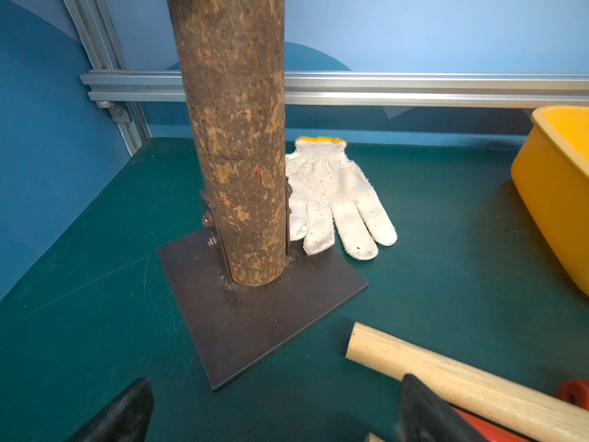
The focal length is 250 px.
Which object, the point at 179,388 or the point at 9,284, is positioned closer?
the point at 179,388

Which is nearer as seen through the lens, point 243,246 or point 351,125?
point 243,246

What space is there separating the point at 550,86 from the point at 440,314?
0.998ft

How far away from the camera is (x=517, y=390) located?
0.463ft

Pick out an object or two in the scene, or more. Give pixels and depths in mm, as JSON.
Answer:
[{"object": "tree trunk", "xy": [231, 153], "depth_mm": 125}, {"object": "glove", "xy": [331, 199], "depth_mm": 282}]

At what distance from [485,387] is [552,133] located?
0.246 m

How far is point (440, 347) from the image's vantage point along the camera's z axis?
0.176m

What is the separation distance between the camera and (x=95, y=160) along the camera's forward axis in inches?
13.26

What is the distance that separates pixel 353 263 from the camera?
0.739 ft

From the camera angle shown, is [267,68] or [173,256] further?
[173,256]

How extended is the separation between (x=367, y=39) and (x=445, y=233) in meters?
0.249

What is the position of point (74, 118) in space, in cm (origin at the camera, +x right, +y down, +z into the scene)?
(-28.6, -12.5, 30.7)

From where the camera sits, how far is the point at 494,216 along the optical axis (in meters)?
0.281

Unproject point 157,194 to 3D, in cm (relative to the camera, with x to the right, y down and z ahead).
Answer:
(-17.0, -3.0, 29.3)

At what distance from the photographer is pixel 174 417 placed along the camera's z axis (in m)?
0.135

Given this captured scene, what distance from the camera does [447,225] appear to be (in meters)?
0.269

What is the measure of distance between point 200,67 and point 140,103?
363mm

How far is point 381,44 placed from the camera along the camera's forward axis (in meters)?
0.344
